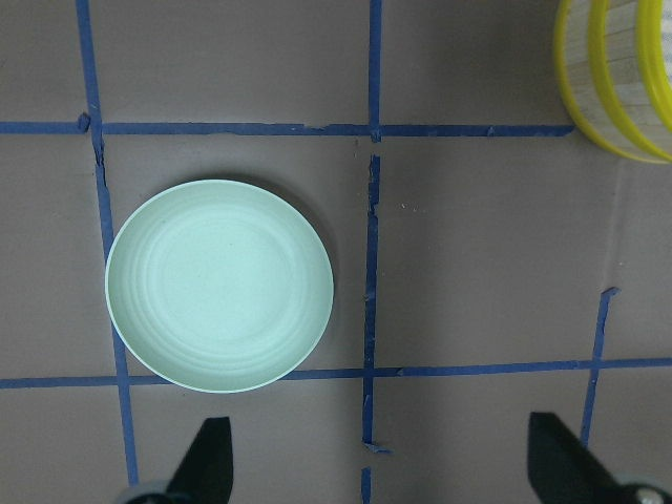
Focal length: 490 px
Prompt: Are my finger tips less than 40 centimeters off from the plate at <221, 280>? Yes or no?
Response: yes

